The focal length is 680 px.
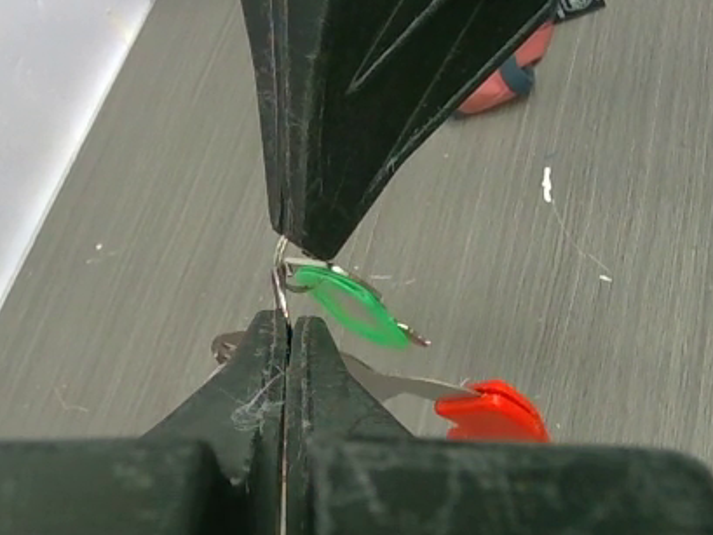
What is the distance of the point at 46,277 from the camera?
0.721m

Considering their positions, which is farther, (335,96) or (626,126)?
(626,126)

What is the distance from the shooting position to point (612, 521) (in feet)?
0.113

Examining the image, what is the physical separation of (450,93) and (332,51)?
0.036m

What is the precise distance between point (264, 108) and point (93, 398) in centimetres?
55.6

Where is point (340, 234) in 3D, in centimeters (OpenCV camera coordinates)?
(-0.4, -0.7, 15.0)

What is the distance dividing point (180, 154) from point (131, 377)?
249 millimetres

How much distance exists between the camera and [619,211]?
520mm

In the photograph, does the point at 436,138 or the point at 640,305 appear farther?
the point at 436,138

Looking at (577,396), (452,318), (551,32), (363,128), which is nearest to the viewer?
(363,128)

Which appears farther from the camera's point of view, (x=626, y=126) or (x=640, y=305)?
(x=626, y=126)

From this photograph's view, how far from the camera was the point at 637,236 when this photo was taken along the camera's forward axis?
507 mm

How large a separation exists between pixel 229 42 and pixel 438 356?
18.28 inches

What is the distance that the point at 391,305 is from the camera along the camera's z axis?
554 mm

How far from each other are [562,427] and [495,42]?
370 millimetres

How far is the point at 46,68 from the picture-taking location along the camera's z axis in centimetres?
76.8

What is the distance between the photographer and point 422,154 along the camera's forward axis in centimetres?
60.7

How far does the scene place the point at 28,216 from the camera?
0.765m

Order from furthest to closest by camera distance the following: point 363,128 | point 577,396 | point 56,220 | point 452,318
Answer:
1. point 56,220
2. point 452,318
3. point 577,396
4. point 363,128

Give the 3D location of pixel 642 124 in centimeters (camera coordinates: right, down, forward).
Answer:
(21.9, -11.0, 54.3)

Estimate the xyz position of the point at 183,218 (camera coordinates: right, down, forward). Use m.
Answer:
(-0.175, -0.050, 0.681)

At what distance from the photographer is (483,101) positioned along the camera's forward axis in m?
0.585

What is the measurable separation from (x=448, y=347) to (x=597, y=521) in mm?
492
